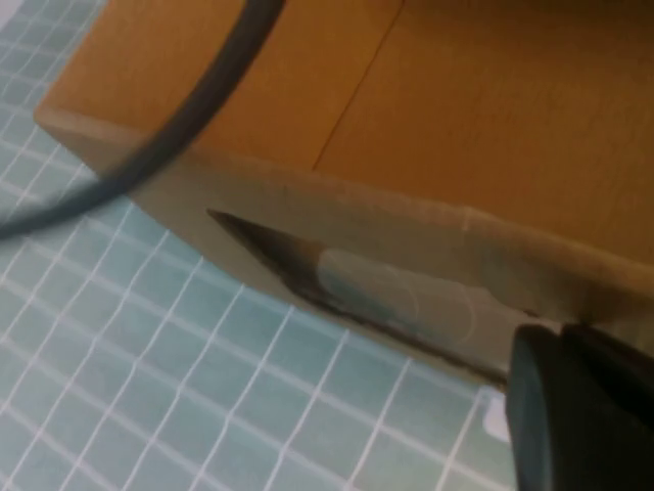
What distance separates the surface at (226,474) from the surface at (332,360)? About 101 mm
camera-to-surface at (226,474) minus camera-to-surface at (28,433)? About -71 mm
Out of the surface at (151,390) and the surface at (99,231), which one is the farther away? The surface at (99,231)
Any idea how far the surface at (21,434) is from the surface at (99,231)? About 177 mm
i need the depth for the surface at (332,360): About 417 mm
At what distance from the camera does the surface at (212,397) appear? About 436 mm
